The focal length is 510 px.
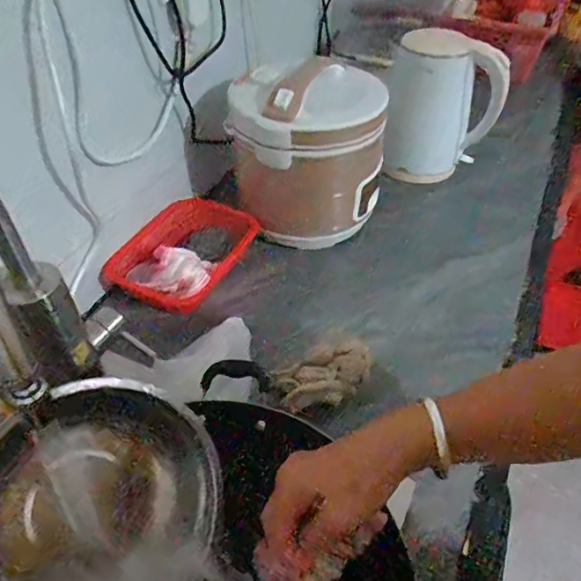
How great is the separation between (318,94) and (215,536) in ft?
1.912

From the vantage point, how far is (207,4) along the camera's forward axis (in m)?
0.661

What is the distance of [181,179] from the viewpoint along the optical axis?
0.774m

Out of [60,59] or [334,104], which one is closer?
[60,59]

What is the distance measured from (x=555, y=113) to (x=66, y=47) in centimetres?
72.0

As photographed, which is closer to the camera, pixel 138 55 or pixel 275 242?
pixel 138 55

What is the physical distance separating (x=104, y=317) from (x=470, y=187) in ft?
2.335

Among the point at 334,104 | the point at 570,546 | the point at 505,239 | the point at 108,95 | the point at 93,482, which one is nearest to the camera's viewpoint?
the point at 93,482

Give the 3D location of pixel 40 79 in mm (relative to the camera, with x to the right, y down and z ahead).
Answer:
(-257, -216, 528)

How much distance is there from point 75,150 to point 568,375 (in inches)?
21.48

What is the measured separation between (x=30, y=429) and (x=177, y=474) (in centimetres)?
13.0

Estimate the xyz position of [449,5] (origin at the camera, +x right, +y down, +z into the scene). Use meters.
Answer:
(0.333, -0.597, 1.078)

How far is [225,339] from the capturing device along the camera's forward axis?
2.224ft

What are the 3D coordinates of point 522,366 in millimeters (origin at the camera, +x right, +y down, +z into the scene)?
(175, 57, 388)

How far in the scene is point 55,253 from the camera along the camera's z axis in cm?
63.8

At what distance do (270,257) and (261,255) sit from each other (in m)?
0.015

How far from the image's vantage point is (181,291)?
0.669 meters

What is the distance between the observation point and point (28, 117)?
541 mm

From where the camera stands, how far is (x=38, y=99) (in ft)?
1.762

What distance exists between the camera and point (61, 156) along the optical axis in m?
0.577

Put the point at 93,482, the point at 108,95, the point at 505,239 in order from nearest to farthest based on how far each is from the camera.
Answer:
the point at 93,482
the point at 108,95
the point at 505,239

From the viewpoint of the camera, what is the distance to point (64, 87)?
1.820 ft

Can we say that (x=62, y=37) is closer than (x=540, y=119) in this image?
Yes
